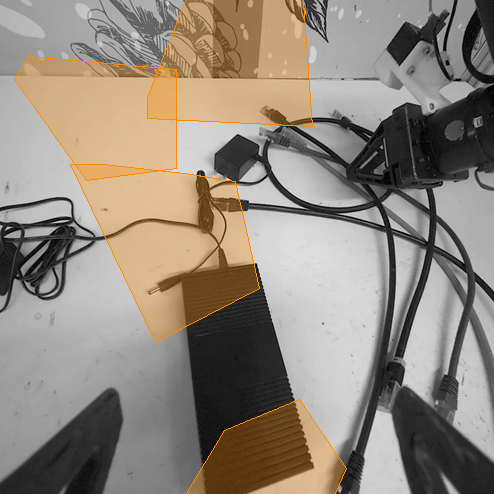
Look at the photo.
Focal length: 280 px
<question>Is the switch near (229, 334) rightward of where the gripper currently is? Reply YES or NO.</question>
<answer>NO</answer>
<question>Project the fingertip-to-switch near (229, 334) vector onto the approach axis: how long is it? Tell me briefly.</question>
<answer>Something like 9 centimetres.</answer>
